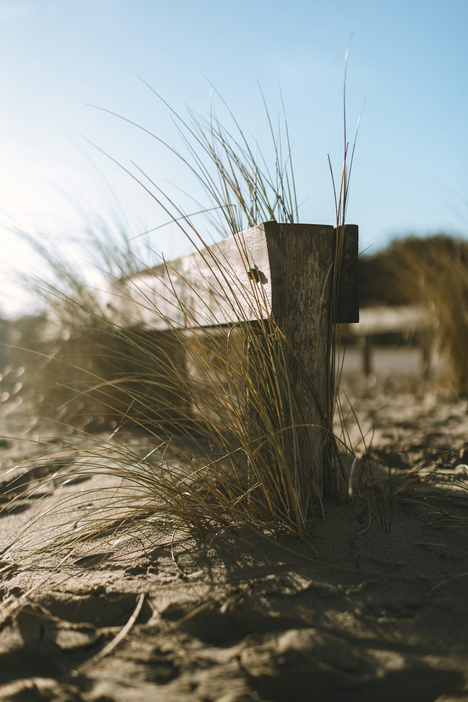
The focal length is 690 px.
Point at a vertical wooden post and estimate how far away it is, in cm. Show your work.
Position in the image: (313, 319)
Edges: (311, 225), (320, 490)
Apparent size = sqrt((320 - 311)^2 + (490 - 225)^2) = 265 px
True size ≈ 45.0 cm
Distance from the camera = focal length * true size / apparent size = 690 * 45.0 / 265 = 117.2 cm
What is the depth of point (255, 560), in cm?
102.1
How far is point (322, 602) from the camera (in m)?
0.927
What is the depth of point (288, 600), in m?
0.931
